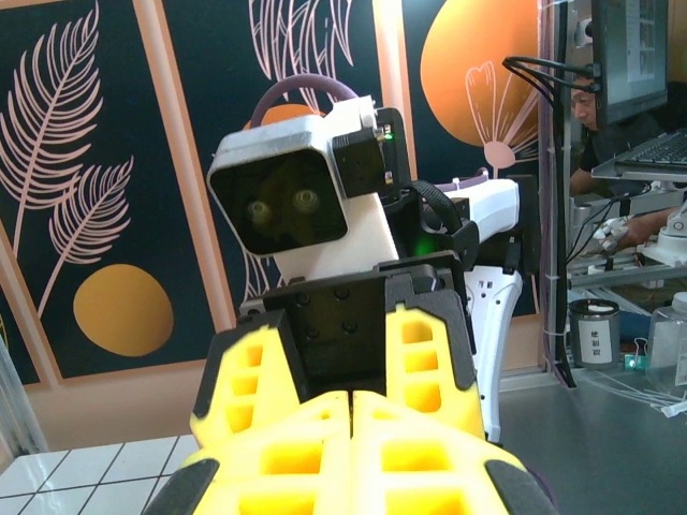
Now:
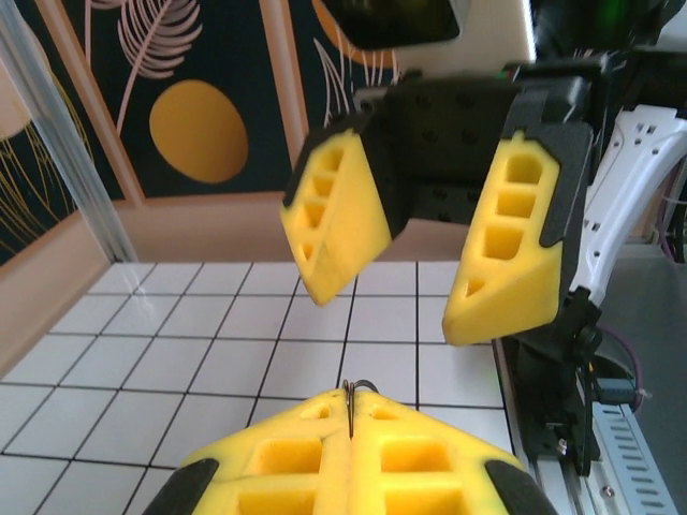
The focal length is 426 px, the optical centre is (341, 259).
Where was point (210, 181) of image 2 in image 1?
[134, 355]
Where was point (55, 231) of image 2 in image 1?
out of view
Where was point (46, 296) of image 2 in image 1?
out of view
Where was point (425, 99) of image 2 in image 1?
moved
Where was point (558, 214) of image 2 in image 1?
moved
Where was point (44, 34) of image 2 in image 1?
out of view
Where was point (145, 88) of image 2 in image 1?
[71, 273]
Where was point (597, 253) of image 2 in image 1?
[482, 396]
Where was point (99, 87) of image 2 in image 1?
[23, 275]
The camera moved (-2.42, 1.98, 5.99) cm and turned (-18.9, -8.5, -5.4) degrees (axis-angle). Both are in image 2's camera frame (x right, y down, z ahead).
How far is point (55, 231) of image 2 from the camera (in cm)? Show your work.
In image 1: out of view, so can't triangulate
Depth ≈ 76.5 cm
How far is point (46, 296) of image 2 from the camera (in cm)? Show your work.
In image 1: out of view, so can't triangulate
Depth ≈ 74.5 cm
